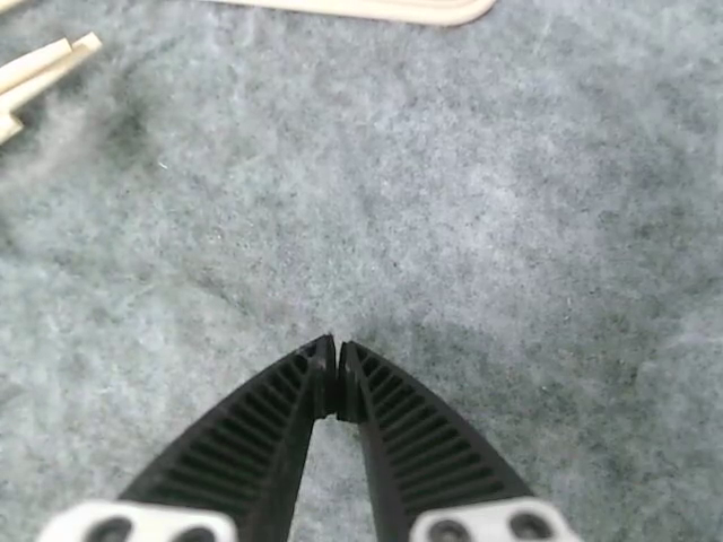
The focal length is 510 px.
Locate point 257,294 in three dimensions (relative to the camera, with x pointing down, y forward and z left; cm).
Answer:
(0.7, 14.4, 3.3)

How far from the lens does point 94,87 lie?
0.512 ft

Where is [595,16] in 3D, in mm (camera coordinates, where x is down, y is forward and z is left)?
(-77, 155, -68)

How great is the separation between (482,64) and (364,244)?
0.065 m

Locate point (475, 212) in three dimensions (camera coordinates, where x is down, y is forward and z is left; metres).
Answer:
(-0.017, 0.147, -0.030)

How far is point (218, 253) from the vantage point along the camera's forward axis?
147 mm

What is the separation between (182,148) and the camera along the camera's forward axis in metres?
0.152

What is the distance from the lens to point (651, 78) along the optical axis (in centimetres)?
15.1

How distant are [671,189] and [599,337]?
0.048 metres

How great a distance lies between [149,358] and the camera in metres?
0.142

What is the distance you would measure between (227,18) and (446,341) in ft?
0.390

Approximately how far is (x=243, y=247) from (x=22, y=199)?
68 mm

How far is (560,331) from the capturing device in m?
0.140

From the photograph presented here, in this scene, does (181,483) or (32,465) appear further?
(32,465)

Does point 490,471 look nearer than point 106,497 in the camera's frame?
Yes

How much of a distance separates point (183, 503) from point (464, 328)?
8.6cm

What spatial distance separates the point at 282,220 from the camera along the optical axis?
5.83 inches

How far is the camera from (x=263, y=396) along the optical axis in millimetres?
106

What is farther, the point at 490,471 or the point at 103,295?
the point at 103,295

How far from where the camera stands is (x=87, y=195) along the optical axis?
150mm

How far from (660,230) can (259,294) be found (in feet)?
0.376
